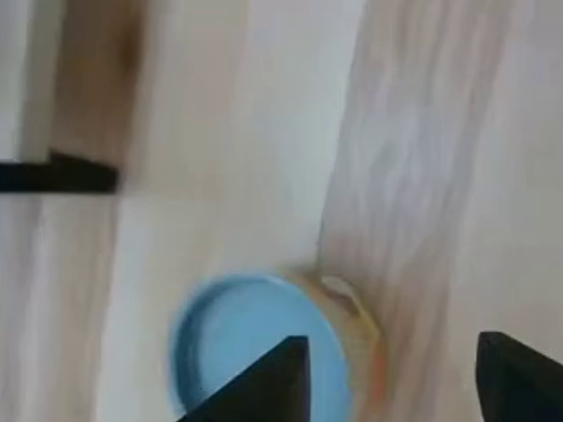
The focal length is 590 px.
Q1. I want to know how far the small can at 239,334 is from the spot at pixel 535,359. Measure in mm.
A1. around 106 mm

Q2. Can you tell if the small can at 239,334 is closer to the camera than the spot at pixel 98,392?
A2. yes

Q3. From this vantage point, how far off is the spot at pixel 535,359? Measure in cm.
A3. around 9 cm

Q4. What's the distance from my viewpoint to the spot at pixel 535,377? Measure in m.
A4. around 0.08 m

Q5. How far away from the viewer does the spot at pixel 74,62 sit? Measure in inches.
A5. around 10 in

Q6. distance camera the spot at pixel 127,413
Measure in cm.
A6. around 25 cm

